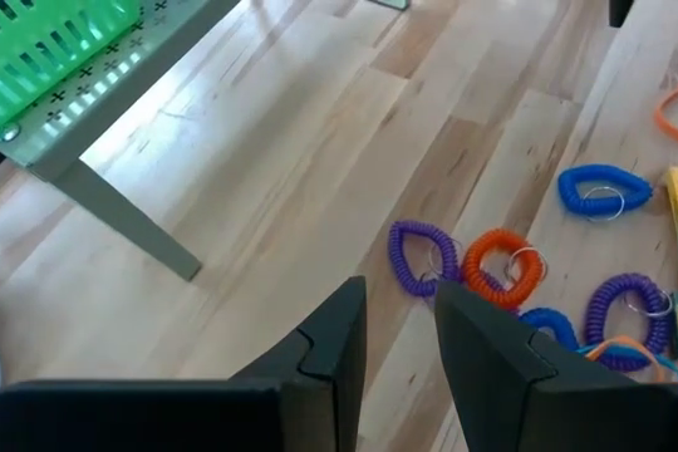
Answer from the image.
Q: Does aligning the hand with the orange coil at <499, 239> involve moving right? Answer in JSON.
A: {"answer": true}
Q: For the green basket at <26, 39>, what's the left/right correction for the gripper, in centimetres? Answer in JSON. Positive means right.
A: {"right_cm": -13.8}
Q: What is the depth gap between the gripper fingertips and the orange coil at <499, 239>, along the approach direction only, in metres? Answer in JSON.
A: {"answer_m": 0.145}
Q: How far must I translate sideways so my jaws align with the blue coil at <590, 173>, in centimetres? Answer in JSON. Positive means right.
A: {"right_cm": 14.5}
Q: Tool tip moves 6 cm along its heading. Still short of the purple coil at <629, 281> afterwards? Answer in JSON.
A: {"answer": true}
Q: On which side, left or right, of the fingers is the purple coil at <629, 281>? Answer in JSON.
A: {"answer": "right"}
